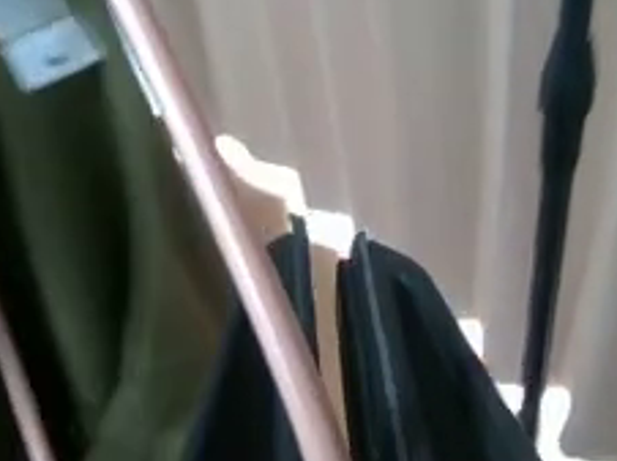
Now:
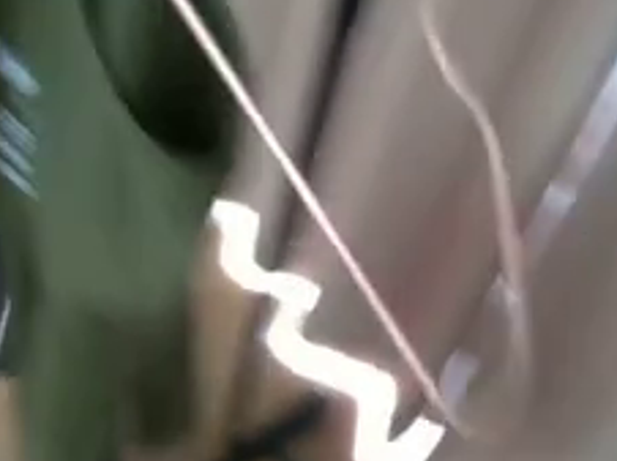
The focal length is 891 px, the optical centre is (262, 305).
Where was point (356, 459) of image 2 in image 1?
out of view
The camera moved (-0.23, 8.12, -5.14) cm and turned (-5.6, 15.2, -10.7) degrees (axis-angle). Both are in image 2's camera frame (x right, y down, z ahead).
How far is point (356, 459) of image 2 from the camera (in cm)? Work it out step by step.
Match in image 1: out of view, so can't triangulate
Estimated depth ~ 125.1 cm
